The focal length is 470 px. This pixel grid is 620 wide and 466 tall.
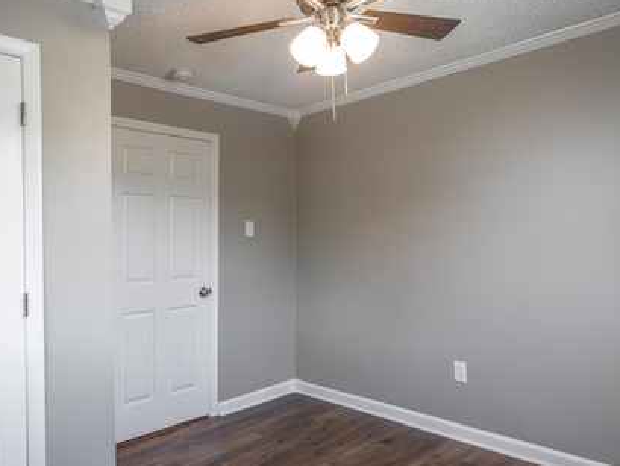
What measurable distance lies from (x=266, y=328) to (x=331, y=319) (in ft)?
1.72

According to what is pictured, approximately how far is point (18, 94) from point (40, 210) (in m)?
0.43

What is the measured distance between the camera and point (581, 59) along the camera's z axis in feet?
8.66

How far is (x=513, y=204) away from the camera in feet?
9.41

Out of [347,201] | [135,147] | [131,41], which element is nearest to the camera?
[131,41]

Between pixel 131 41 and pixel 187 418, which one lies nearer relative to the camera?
pixel 131 41

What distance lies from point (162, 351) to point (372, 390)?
154 cm

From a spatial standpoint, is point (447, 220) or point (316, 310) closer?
point (447, 220)

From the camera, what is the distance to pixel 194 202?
3315mm

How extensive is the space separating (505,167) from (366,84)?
1100 mm

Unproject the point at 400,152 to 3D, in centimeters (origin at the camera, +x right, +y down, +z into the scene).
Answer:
(61, -55, 335)

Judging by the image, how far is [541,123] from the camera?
277 centimetres

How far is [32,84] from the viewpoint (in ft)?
5.55

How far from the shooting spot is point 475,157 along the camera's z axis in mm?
3011

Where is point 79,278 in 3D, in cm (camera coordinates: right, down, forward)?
(-94, 18, 182)

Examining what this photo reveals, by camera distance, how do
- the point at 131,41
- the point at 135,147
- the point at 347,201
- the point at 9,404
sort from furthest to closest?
the point at 347,201 > the point at 135,147 > the point at 131,41 > the point at 9,404

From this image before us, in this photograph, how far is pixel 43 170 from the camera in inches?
67.5

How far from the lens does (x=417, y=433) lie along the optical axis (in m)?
3.16

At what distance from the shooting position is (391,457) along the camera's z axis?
9.22ft

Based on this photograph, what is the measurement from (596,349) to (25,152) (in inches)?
112

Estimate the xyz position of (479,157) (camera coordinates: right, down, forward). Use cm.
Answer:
(101, -46, 300)

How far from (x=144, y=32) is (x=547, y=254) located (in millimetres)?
2472

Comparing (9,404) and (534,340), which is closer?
(9,404)
